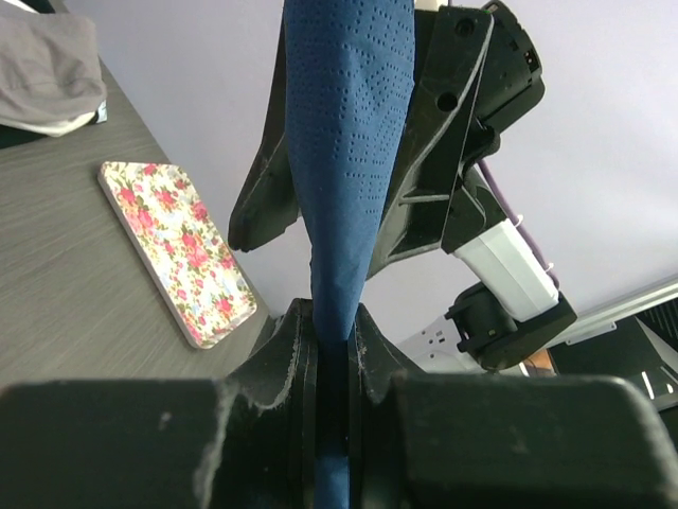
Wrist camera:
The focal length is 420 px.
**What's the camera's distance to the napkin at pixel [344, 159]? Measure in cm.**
9.1 cm

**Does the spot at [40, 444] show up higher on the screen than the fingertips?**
no

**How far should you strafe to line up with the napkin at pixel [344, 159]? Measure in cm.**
right 0.4 cm

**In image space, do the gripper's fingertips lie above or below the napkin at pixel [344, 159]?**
below

